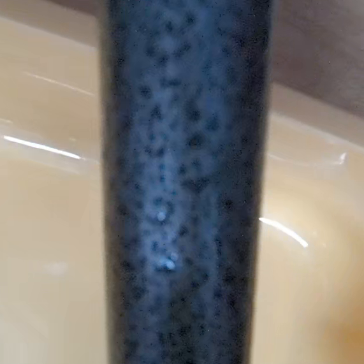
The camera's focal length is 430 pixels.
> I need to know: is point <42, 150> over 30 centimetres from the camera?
No.
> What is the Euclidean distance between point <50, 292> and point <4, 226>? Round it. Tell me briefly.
Looks like 3 centimetres.
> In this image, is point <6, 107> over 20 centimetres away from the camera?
No.
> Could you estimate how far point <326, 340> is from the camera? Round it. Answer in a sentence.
The depth is 18 centimetres.
